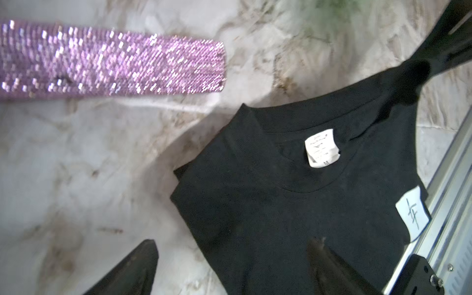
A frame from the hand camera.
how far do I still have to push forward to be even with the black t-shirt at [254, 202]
42 mm in the pointing direction.
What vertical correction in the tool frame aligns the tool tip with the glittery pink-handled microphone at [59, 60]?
The gripper should go 89 mm up.
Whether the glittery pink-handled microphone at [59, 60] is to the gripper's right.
No
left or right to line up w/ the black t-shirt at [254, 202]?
Right!
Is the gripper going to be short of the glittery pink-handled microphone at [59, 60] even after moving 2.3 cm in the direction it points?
Yes
